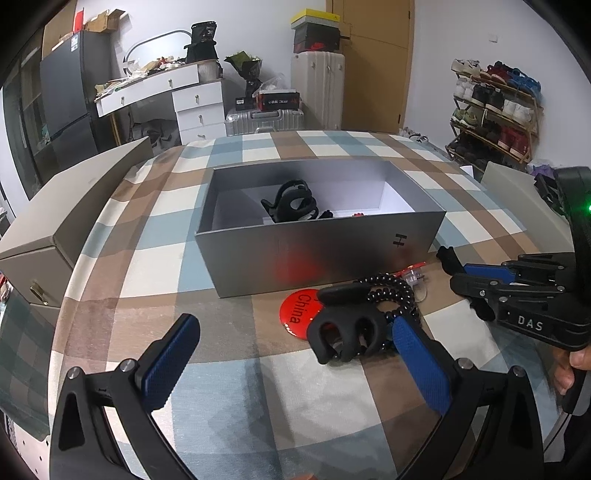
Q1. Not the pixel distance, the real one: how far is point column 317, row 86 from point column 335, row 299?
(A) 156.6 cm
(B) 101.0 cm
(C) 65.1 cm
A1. (A)

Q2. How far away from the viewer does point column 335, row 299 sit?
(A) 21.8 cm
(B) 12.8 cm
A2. (B)

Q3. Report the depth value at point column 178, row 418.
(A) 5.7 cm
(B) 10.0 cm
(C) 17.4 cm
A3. (B)

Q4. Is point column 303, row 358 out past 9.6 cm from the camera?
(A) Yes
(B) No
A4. (A)

